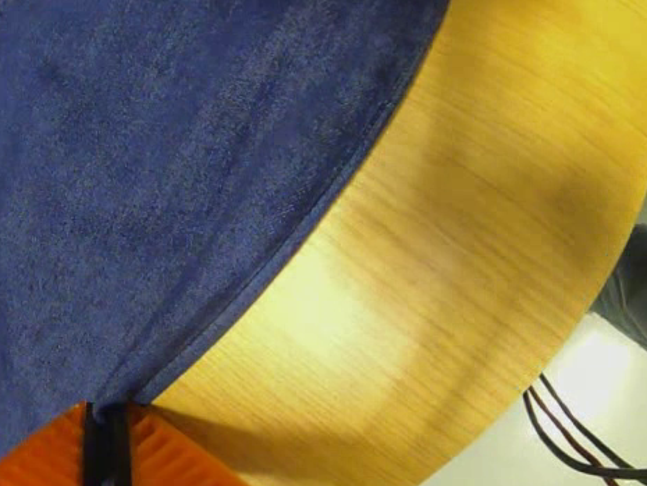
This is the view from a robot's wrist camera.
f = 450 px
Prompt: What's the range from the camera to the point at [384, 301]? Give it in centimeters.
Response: 11.1 cm

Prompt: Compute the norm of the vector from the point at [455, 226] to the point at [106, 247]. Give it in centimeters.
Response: 10.0 cm

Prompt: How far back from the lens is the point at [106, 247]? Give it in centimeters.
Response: 12.2 cm

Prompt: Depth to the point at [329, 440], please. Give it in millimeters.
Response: 110 mm

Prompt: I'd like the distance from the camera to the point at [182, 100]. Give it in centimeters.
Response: 12.0 cm

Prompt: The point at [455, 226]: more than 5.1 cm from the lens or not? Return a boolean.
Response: True

